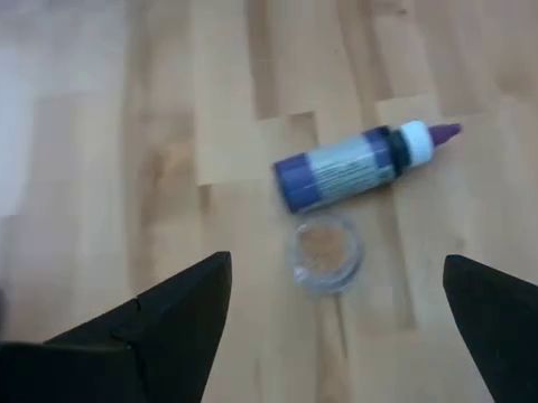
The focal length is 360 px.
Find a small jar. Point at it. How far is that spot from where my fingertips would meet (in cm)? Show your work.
Where the fingertips would meet: at (339, 268), depth ≈ 11.0 cm
Small jar: at (326, 251), depth ≈ 17.6 cm
Ahead = object depth − fingertip depth = 17.6 − 11.0 = 6.6 cm
Right of the fingertips ≈ 0.0 cm
Down from the fingertips ≈ 0.3 cm
Distance = √(ahead² + right² + down²) = √(6.6² + 0.0² + 0.3²) = 6.6 cm
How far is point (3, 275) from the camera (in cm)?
25.0
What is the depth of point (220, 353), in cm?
22.4
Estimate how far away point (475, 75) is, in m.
0.260
